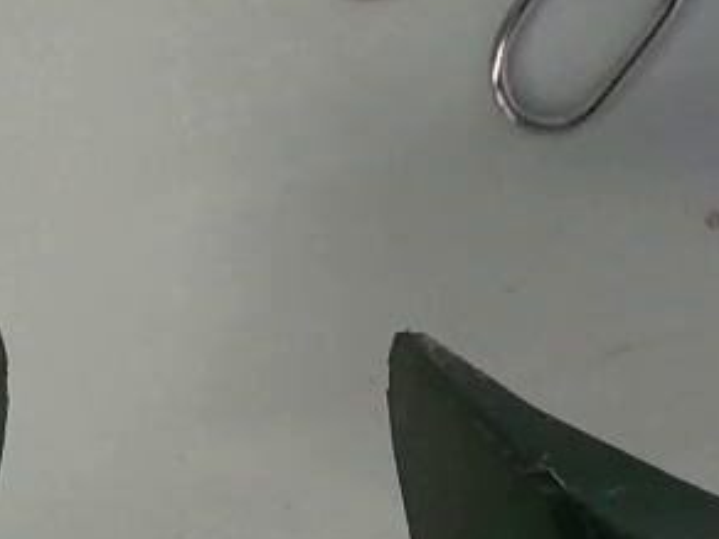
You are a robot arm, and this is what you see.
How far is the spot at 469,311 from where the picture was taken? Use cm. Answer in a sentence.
The spot at 469,311 appears at a camera distance of 24.0 centimetres.
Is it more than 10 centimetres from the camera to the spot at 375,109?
Yes.
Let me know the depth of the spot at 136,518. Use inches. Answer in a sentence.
The z-distance from the camera to the spot at 136,518 is 10.4 inches.
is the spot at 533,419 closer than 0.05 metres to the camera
No.
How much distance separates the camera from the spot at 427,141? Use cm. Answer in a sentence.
The z-distance from the camera to the spot at 427,141 is 23.1 centimetres.
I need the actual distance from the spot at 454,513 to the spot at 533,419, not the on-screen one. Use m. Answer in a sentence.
A straight line from the spot at 454,513 to the spot at 533,419 would be 0.017 metres long.
